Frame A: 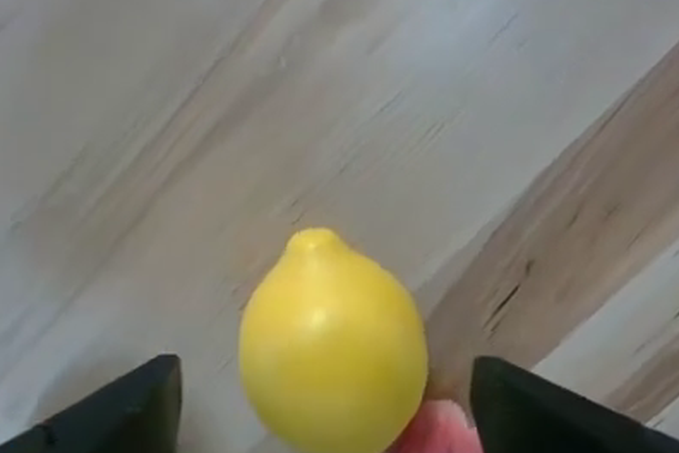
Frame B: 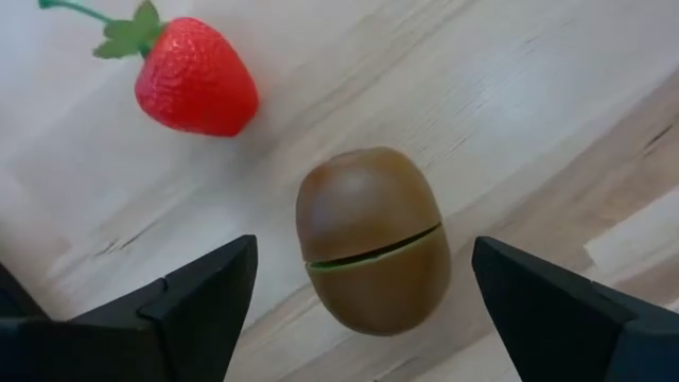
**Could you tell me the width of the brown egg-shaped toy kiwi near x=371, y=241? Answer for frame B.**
1.8 in wide.

